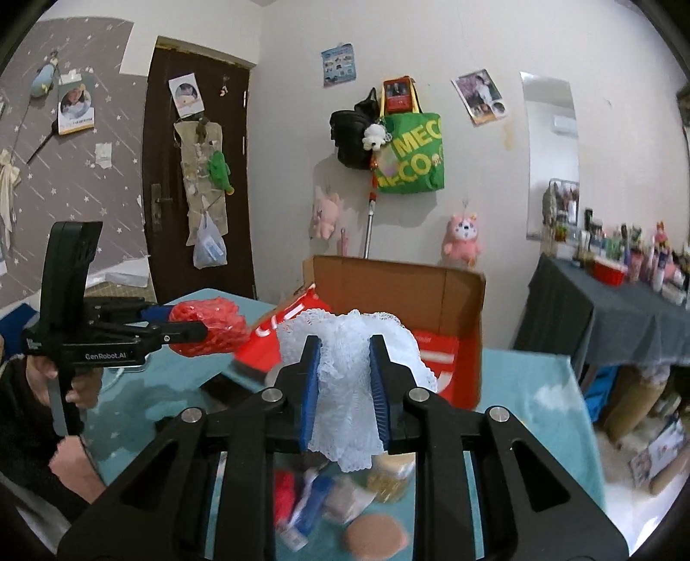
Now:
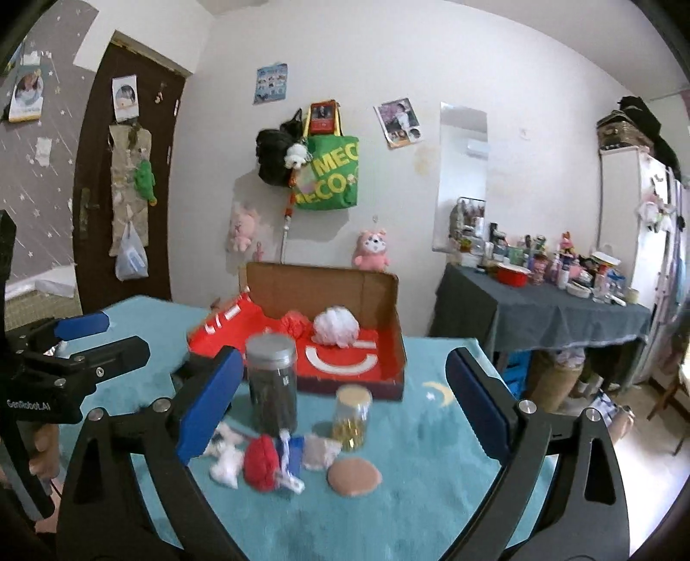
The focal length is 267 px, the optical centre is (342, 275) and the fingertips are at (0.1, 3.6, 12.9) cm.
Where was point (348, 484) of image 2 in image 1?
[363, 546]
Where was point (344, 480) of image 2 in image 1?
[361, 540]
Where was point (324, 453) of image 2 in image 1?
[350, 504]
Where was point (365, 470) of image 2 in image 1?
[390, 532]
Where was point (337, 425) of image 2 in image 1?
[374, 476]
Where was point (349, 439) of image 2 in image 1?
[384, 492]
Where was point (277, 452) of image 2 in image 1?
[295, 493]
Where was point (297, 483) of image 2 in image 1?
[298, 541]
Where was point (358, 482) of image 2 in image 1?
[376, 545]
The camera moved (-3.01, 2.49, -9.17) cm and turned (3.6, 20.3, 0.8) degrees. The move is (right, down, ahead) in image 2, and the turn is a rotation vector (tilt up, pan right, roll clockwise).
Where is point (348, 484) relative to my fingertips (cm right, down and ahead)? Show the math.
Same point in image 1: (363, 546)
Lens distortion: too large to triangulate
Estimated depth ≈ 21.2 cm
Right of the camera ≈ 0.5 cm
Down from the camera ≈ 21.5 cm
From the fingertips = (right, down, depth) - fingertips = (0.5, 21.5, 21.2) - (0.1, 3.6, 12.9) = (0.4, 17.9, 8.3) cm
Between the fingers? no
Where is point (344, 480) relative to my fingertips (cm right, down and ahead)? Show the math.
Same point in image 1: (361, 540)
Lens distortion: too large to triangulate
Estimated depth ≈ 21.8 cm
Right of the camera ≈ 0.2 cm
Down from the camera ≈ 21.3 cm
From the fingertips = (right, down, depth) - fingertips = (0.2, 21.3, 21.8) - (0.1, 3.6, 12.9) = (0.1, 17.7, 8.9) cm
Between the fingers? no
